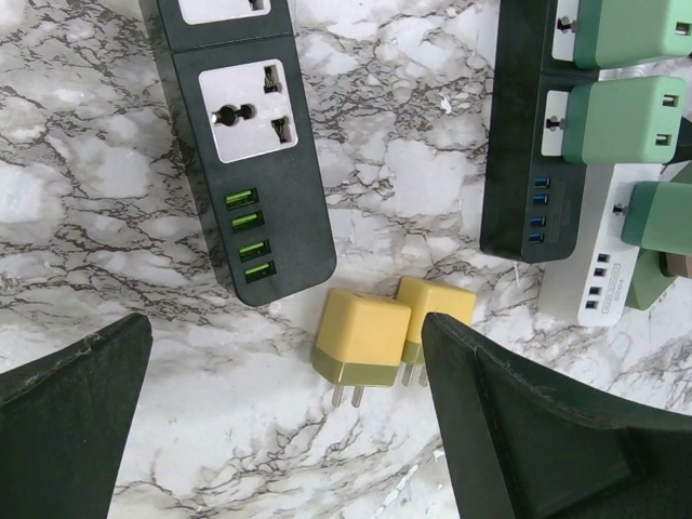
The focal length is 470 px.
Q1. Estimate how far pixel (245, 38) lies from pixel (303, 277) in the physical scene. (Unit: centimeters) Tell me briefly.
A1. Straight-line distance, pixel (303, 277) to pixel (245, 38): 9.7 centimetres.

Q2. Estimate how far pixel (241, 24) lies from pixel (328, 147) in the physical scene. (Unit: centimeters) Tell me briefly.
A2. Straight-line distance, pixel (328, 147) to pixel (241, 24): 7.6 centimetres.

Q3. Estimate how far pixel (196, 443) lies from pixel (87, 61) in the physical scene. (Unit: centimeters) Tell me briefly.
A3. Straight-line distance, pixel (87, 61) to pixel (196, 443): 18.0 centimetres.

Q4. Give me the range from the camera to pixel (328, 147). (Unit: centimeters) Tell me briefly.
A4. The camera is separated from pixel (328, 147) by 23.1 centimetres.

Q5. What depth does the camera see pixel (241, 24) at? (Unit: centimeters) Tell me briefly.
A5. The camera is separated from pixel (241, 24) by 16.8 centimetres.

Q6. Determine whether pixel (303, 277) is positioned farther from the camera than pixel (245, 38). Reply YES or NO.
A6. YES.

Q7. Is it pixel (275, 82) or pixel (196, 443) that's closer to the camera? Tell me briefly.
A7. Of pixel (275, 82) and pixel (196, 443), the one in front from the camera's view is pixel (275, 82).

